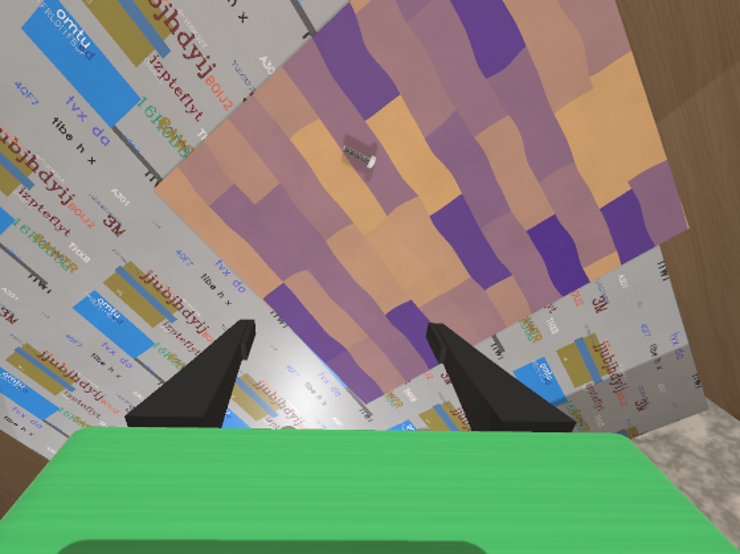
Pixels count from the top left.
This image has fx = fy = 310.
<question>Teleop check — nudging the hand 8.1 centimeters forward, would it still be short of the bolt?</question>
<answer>yes</answer>
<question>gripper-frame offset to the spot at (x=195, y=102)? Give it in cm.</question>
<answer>left 12.0 centimeters, then up 10.2 centimeters, then forward 19.5 centimeters</answer>
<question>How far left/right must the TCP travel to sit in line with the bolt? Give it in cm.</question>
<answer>right 2.6 centimeters</answer>
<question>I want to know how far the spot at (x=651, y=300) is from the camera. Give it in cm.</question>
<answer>about 35.2 centimeters</answer>
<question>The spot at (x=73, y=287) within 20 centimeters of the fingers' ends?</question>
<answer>no</answer>
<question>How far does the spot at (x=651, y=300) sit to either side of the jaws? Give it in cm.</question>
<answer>right 36.2 centimeters</answer>
